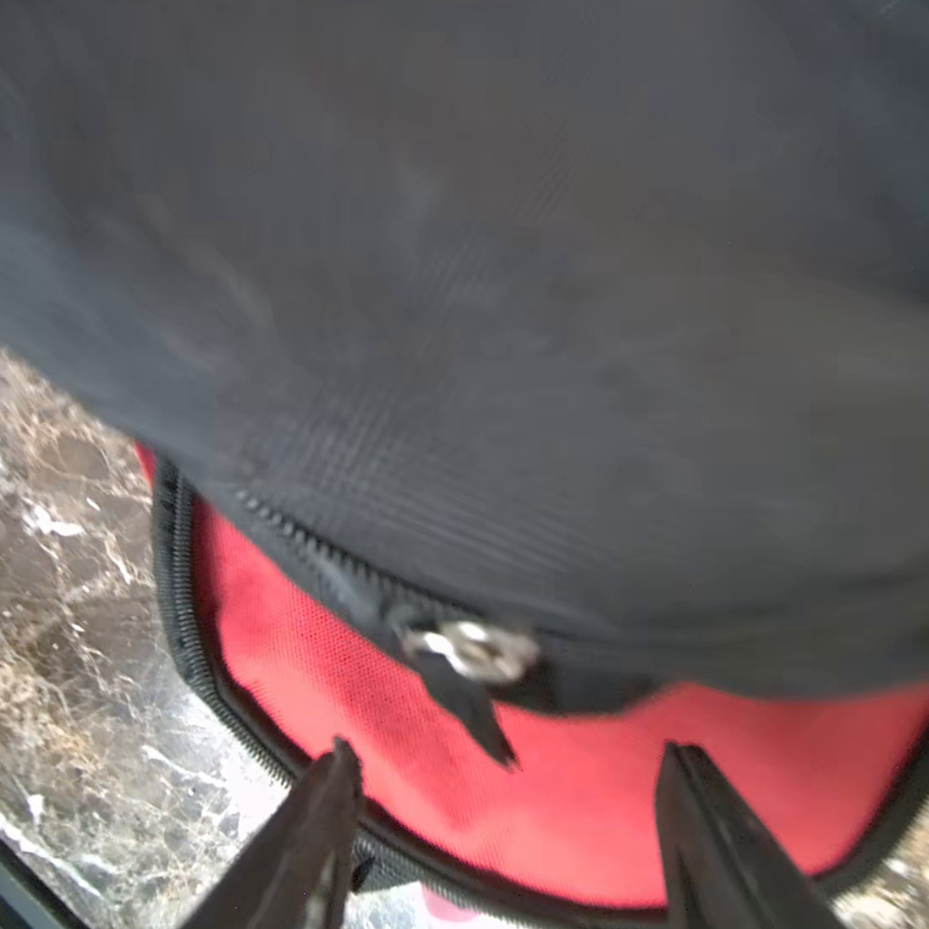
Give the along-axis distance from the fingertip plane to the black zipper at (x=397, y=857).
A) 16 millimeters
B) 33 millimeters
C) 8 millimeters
B)
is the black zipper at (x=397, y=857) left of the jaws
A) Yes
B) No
A)
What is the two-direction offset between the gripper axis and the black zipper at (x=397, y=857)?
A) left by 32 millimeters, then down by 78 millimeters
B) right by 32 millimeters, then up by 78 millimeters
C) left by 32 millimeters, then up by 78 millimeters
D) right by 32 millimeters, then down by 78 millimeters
A)
